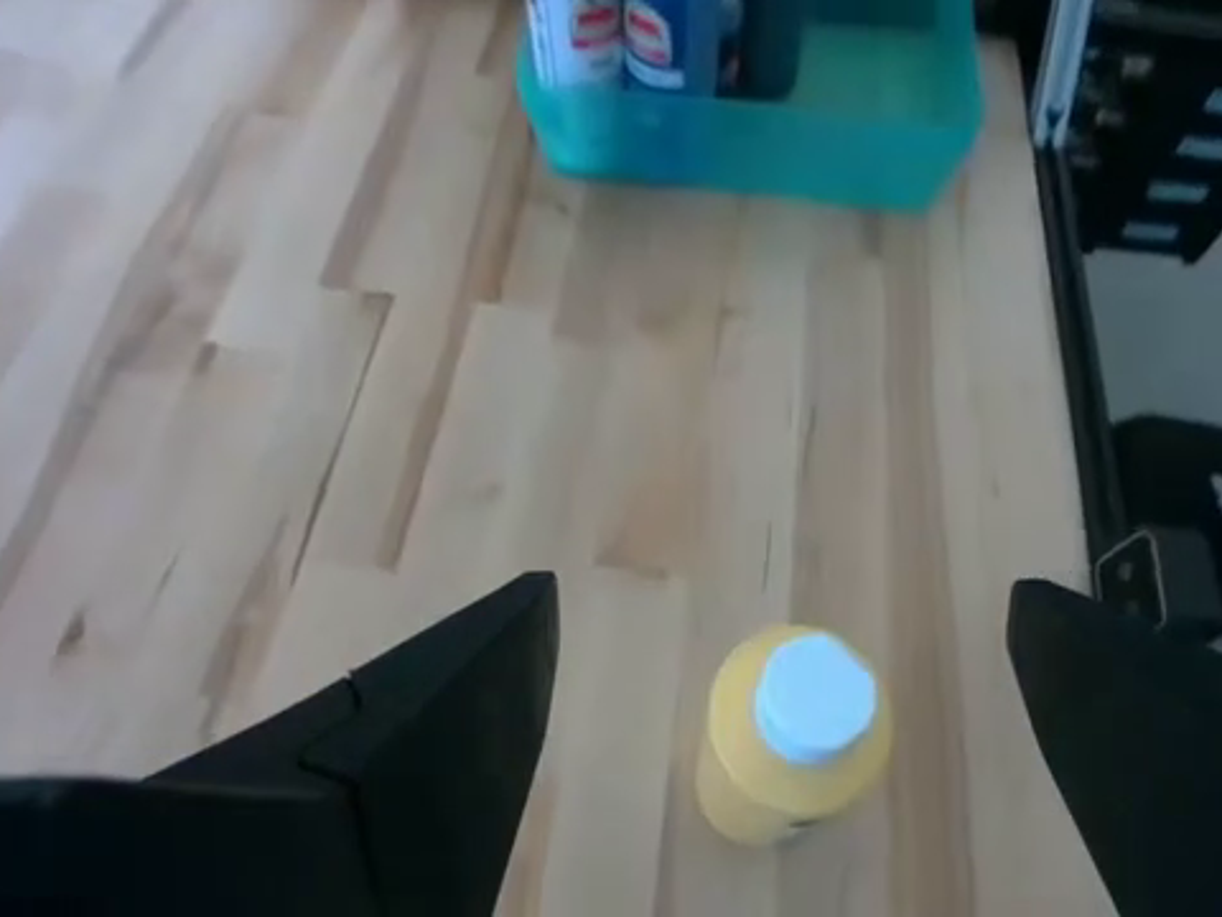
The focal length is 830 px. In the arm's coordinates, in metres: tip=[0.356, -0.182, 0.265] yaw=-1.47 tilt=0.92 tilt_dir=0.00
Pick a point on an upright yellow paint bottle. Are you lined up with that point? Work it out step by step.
Upright yellow paint bottle: at (787, 739)
Going straight down, the gripper lands at: (659, 859)
Gap right in the image ≈ 0.020 m
Gap up in the image ≈ 0.007 m
Image right, in the arm's axes = (cos(yaw), sin(yaw)) = (cos(-1.47), sin(-1.47)) = (0.101, -0.995)
Image up, in the arm's axes = (-sin(yaw), cos(yaw)) = (0.995, 0.101)
Move = gap right · image right + gap up · image up = 0.020 · (0.101, -0.995) + 0.007 · (0.995, 0.101) = (0.009, -0.019) m
Goal = tip + move = (0.356, -0.182) + (0.009, -0.019) = (0.365, -0.201) m
Distance to move = √(0.009² + (-0.019)²) = 0.021 m
Lined up (within 0.02 m)? 0.021 ≥ 0.02, so no
